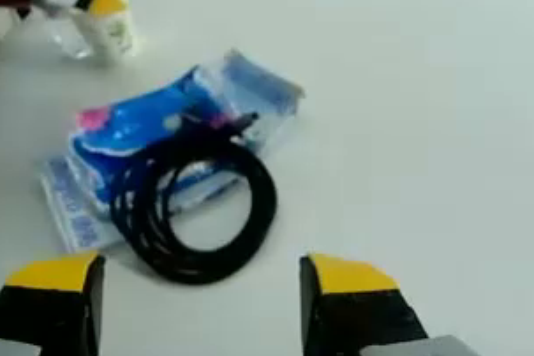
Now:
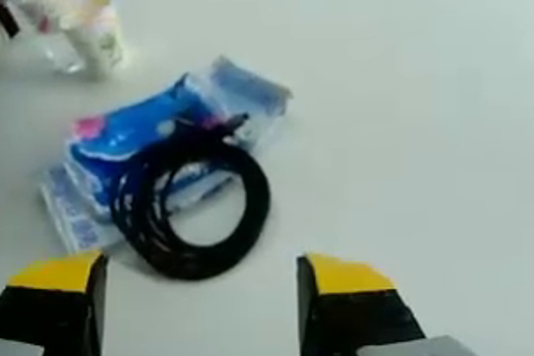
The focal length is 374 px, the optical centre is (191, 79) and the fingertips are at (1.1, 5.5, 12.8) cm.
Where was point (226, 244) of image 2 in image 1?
[229, 248]
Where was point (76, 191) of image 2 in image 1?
[77, 186]
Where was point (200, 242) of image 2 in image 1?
[201, 246]
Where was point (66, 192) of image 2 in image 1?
[67, 188]
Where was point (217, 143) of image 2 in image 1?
[224, 143]
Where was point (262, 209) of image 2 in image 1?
[268, 213]
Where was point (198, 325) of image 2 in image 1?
[199, 328]
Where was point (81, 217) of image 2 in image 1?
[82, 213]
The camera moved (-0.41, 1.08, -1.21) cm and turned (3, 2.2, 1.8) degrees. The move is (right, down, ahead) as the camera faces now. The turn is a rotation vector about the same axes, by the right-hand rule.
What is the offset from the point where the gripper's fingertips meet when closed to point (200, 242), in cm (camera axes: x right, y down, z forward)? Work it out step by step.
Same point in image 1: (201, 246)
Lens distortion: noticeable, but triangulation still works here
Without the rotation = (201, 246) rotated by (-3, -2.2, -1.8) degrees = (192, 270)
Disparity in y = 270 − 242 = 28 px
Pixels from centre = 270 − 79 = 191 px
Depth = (focal length × move down − pixels from centre × move ahead) / disparity = (374 × 1.08 − 191 × (-1.21)) / 28 = (403.92 − (-231.11)) / 28 = 635.03 / 28 = 22.7 cm
Right of the camera ≈ 0.6 cm
Down from the camera ≈ 10.6 cm
From the fingertips = (right, down, depth) − fingertips = (0.6, 10.6, 22.7) − (1.1, 5.5, 12.8) = (-0.5, 5.1, 9.9) cm
Would closing now pinch that exact spot? no
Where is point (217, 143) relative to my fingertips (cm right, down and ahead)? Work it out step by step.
Same point in image 1: (224, 143)
Lens distortion: small
Without the rotation = (224, 143) rotated by (-3, -2.2, -1.8) degrees = (212, 162)
Disparity in y = 162 − 143 = 19 px
Pixels from centre = 162 − 79 = 83 px
Depth = (focal length × move down − pixels from centre × move ahead) / disparity = (374 × 1.08 − 83 × (-1.21)) / 19 = (403.92 − (-100.43)) / 19 = 504.35 / 19 = 26.5 cm
Right of the camera = (x − centre x) × depth / focal length = (217 − 191) × 26.5 / 374 = 1.8 cm
Down from the camera = (y − centre y) × depth / focal length = (143 − 79) × 26.5 / 374 = 4.5 cm
From the fingertips = (right, down, depth) − fingertips = (1.8, 4.5, 26.5) − (1.1, 5.5, 12.8) = (0.7, -1.0, 13.7) cm
Would closing now pinch that exact spot? no
